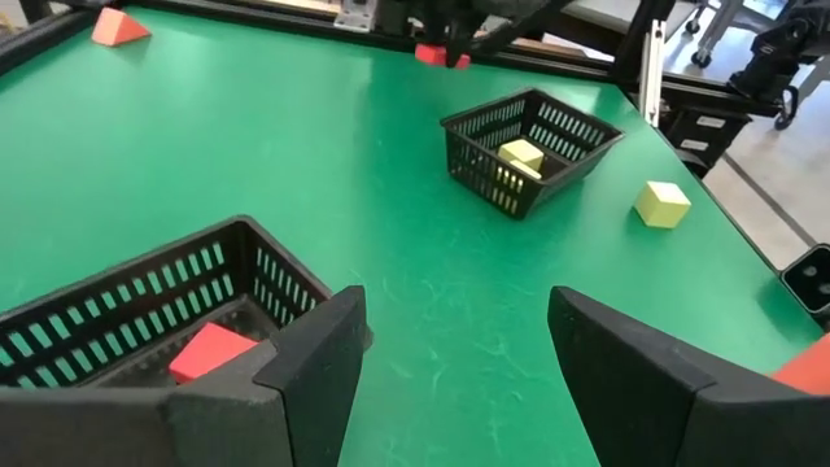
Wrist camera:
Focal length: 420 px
Q1. In the camera's view, should the gripper head left or right to get from the red block at 217,344 to the yellow block at 664,205?
A1. right

Q2. From the camera's perspective, should a hand pushing the red block at 217,344 sideways away from the gripper start on its left or right side?
A2. right

Q3. Which half of a non-mirrored copy of this photo contains the yellow block at 664,205, left or right?
A3. right

